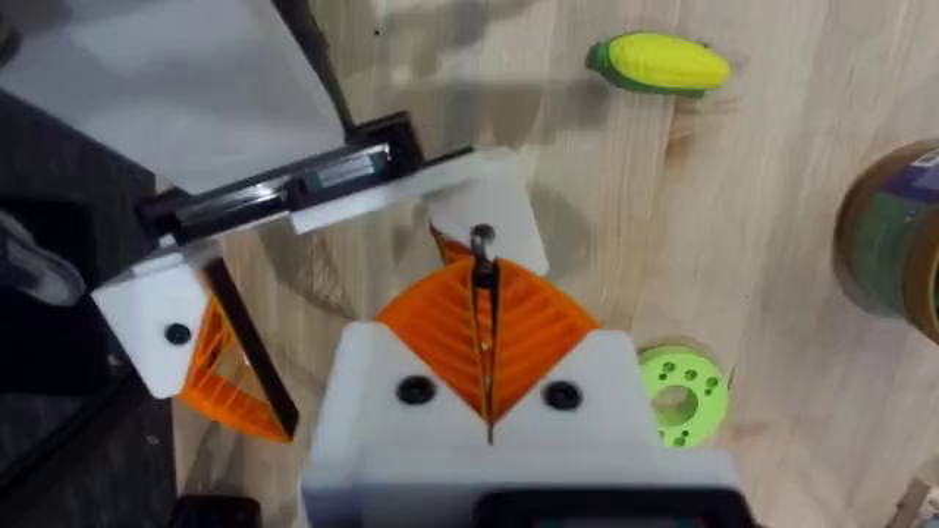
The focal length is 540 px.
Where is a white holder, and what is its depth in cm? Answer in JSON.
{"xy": [506, 182], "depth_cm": 20.6}
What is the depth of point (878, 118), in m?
0.384
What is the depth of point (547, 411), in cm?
11.5
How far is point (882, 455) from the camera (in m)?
0.465
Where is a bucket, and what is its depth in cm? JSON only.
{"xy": [898, 226], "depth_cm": 34.1}
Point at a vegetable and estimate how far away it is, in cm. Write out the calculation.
Pixel: (660, 63)
Edges: (587, 56), (729, 69)
Size in pixels = sqrt((729 - 587)^2 + (69 - 56)^2) = 143 px
Actual size: about 9.0 cm
Distance from the camera = focal length * actual size / size in pixels = 540 * 9.0 / 143 = 34.0 cm
